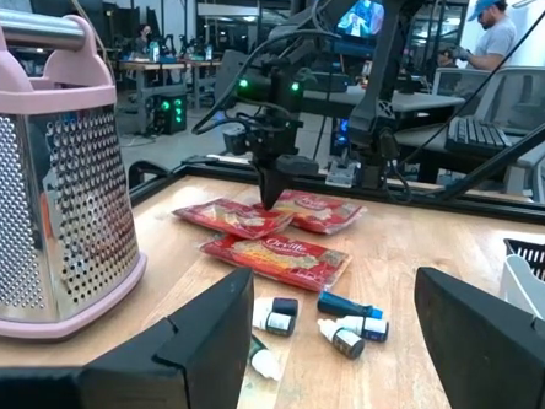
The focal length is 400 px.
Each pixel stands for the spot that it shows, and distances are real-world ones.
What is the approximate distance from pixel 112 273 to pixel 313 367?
0.669 feet

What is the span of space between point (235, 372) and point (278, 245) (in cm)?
42.7

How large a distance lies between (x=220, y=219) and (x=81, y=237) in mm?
234

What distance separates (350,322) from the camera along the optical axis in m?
0.373

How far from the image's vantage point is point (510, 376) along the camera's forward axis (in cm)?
6.4

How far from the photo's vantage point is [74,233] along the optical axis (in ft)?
1.092

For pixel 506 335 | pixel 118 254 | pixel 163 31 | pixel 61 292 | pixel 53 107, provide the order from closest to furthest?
pixel 506 335, pixel 53 107, pixel 61 292, pixel 118 254, pixel 163 31

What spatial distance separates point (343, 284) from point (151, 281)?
21.6 centimetres

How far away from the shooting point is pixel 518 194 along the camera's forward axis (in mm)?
819

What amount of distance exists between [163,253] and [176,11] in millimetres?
4585

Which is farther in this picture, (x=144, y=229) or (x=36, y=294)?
(x=144, y=229)

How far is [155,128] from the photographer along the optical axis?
485.5 centimetres

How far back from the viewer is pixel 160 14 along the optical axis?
4422 millimetres

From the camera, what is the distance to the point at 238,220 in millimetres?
563

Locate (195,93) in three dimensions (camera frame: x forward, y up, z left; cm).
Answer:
(540.0, 147.2, 101.2)

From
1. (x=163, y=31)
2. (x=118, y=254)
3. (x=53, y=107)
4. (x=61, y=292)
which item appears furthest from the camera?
(x=163, y=31)

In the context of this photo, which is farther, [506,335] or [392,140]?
[392,140]

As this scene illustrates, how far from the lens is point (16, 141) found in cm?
29.1

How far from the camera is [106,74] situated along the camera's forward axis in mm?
365

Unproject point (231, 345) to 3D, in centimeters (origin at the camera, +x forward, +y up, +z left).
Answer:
(8.2, -2.9, 0.8)

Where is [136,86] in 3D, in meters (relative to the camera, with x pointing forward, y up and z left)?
(4.665, 1.348, 1.543)

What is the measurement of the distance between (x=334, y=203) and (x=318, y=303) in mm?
310

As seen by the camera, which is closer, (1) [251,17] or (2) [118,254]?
(2) [118,254]
